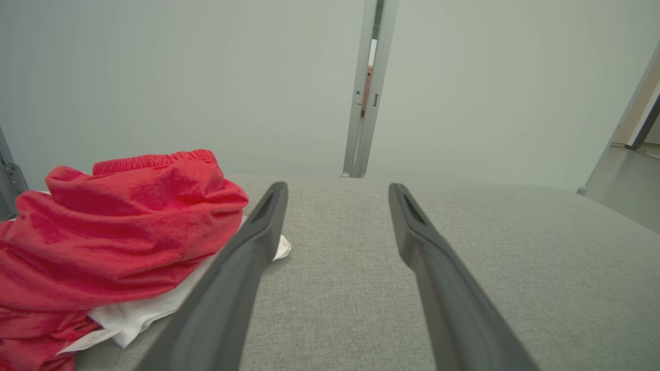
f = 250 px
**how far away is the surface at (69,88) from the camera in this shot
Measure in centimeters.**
Approx. 62 cm

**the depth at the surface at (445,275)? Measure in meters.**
Approx. 0.07 m

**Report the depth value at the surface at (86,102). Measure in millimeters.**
Approx. 643 mm

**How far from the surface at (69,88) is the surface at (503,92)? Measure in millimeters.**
Approx. 1229 mm

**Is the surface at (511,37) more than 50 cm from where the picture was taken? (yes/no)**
Yes

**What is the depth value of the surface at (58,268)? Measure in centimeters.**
Approx. 17 cm

